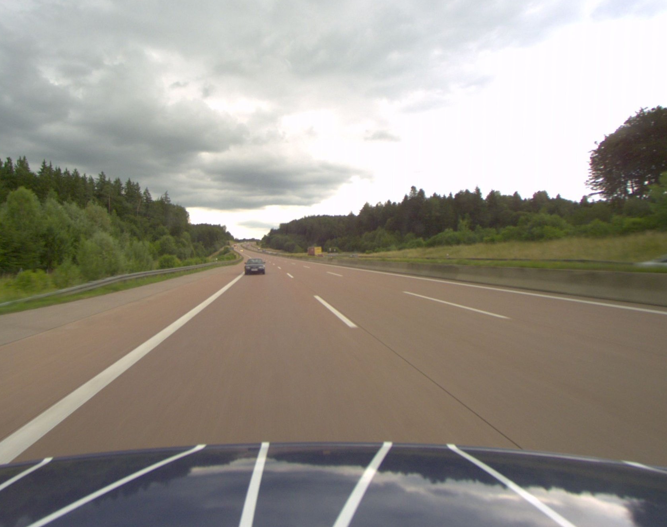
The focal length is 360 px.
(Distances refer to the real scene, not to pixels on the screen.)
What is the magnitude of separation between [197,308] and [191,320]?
2.24 meters

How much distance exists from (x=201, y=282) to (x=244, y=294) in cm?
846

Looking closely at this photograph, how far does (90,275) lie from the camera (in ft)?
71.8

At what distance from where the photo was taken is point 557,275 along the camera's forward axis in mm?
14353

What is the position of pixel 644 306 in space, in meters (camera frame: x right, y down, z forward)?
(7.85, 1.11, 11.23)

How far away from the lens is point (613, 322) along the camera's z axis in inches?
368

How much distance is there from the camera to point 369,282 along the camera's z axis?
20718mm

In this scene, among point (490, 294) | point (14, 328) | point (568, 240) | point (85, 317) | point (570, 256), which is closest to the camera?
point (14, 328)

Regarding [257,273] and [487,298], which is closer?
[487,298]

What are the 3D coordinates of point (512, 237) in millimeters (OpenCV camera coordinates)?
(27136, -4127, 63889)

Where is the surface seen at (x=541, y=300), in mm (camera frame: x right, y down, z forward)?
(6391, 1192, 13078)

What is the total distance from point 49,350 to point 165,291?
1128cm

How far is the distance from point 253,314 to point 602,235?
163 ft

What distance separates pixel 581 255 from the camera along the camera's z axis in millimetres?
42370

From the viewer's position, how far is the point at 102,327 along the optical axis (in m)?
7.99

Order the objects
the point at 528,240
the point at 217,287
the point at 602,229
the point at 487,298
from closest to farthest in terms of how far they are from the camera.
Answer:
the point at 487,298, the point at 217,287, the point at 602,229, the point at 528,240

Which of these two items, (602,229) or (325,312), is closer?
(325,312)

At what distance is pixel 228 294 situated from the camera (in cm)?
1556

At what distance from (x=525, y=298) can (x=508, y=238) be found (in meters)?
55.2

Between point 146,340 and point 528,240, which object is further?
point 528,240

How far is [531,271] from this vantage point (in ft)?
51.7

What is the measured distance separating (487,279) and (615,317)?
830 cm

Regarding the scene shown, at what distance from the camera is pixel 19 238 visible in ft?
120
